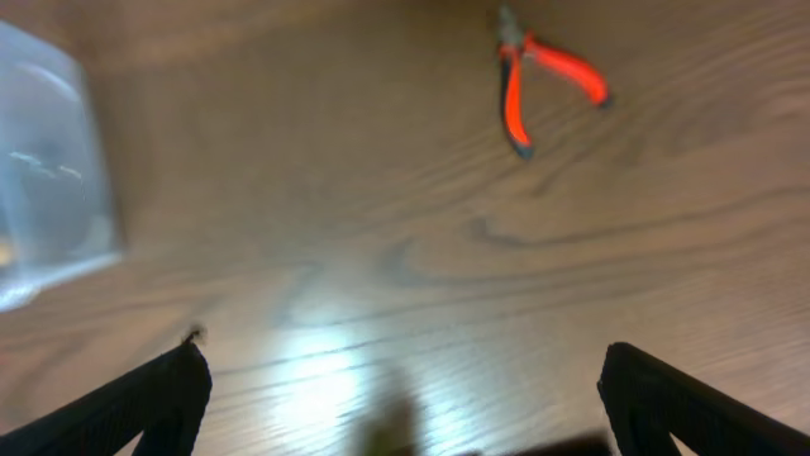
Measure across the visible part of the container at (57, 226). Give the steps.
Actual size ≈ 17.7 cm
Edge pixels: (60, 51), (60, 281)
Size in the image = 281 - 51 = 230 px
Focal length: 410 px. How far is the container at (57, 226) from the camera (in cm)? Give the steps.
Distance from the camera = focal length * actual size / size in the image = 410 * 17.7 / 230 = 31.6 cm
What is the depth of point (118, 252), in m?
0.321
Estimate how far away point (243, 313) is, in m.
0.325
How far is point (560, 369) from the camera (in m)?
0.328
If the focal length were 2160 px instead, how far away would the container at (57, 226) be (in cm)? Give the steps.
Distance from the camera = focal length * actual size / size in the image = 2160 * 17.7 / 230 = 166.2 cm
